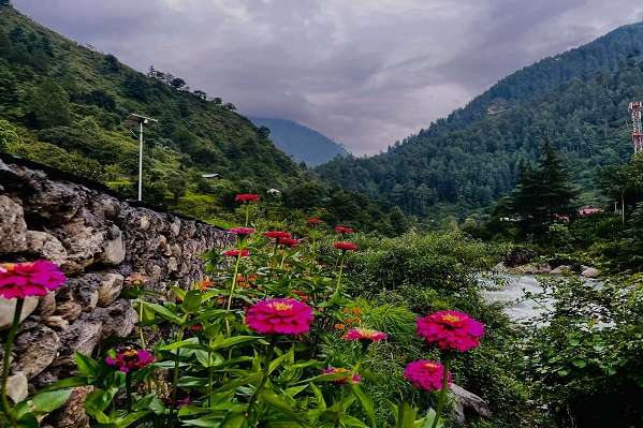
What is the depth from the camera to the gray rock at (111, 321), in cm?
226.8
